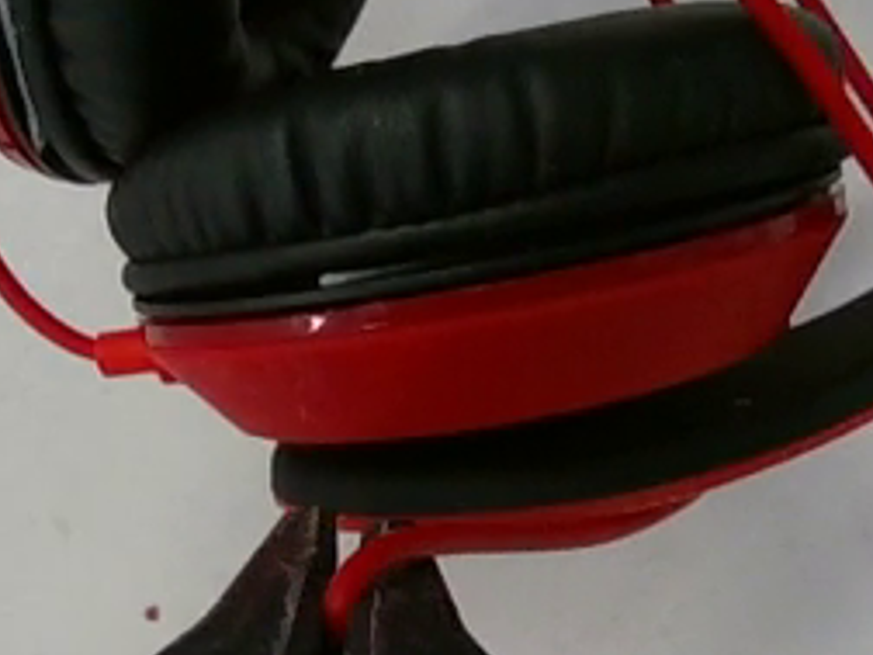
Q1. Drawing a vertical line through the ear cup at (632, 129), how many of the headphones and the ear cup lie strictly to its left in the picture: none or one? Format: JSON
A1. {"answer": "one"}

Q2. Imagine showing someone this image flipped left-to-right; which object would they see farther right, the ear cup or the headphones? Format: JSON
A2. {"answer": "the headphones"}

